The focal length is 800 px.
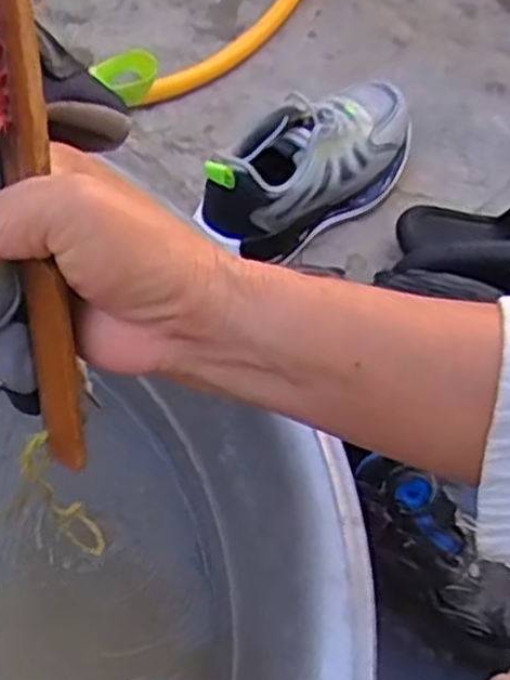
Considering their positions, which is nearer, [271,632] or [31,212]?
[31,212]

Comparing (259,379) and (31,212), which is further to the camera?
(259,379)

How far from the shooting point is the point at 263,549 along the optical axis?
48.0 centimetres

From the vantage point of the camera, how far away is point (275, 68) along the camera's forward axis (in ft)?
3.30

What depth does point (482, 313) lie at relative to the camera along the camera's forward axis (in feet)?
1.06

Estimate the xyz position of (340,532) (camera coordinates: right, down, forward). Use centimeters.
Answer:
(4.6, 10.4, 43.0)

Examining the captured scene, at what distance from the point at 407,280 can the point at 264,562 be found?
313mm

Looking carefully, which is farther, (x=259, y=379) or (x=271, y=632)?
(x=271, y=632)

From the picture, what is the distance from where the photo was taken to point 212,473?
1.795 feet

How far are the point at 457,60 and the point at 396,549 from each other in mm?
689

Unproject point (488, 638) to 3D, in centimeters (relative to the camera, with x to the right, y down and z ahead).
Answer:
(17.2, 22.0, 58.6)

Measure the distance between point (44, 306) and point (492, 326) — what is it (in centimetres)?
16.5

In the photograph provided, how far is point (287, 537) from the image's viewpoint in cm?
45.4

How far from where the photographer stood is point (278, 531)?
0.46 meters

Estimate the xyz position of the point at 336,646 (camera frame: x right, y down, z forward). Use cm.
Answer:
(4.2, 15.5, 39.3)

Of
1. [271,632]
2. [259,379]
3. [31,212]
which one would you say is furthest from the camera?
[271,632]

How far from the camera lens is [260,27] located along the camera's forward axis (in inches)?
40.85

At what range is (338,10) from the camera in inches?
42.71

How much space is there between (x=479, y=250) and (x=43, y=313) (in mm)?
533

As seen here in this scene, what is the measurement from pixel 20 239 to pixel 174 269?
51 millimetres

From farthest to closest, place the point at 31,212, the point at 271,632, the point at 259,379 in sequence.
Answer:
the point at 271,632, the point at 259,379, the point at 31,212

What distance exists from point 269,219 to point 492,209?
10.75 inches

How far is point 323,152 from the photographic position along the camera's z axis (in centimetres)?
79.7
